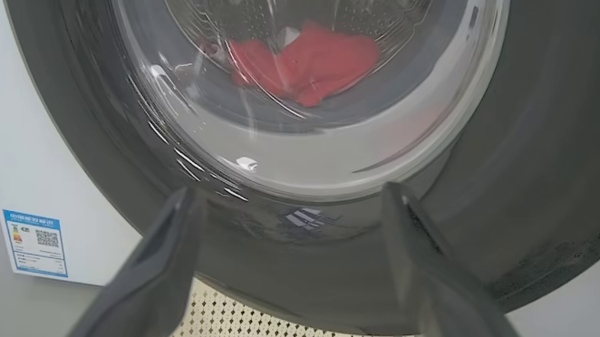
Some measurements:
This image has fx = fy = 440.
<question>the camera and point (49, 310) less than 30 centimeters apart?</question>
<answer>no</answer>
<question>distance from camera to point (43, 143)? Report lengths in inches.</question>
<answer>18.7 inches</answer>
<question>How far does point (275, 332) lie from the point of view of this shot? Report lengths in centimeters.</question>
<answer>60.8 centimeters</answer>
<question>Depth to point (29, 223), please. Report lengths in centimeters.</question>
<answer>54.3 centimeters</answer>
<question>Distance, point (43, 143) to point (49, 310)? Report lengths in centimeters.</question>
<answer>22.8 centimeters</answer>
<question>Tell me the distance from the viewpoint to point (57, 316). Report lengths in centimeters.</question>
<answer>56.2 centimeters</answer>
